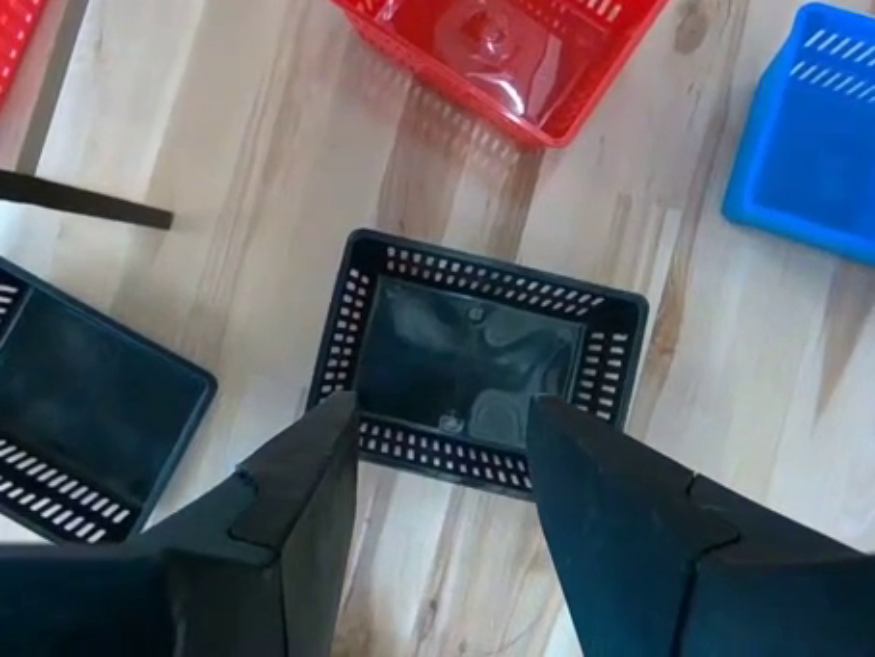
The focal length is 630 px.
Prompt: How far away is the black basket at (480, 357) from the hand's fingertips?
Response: Right now, the black basket is 26.3 cm from the gripper tips.

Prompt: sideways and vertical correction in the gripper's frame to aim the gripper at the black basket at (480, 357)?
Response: The in-plane displacement from the gripper axis to the black basket at (480, 357) amounts to 3.8 cm right and 9.4 cm down.

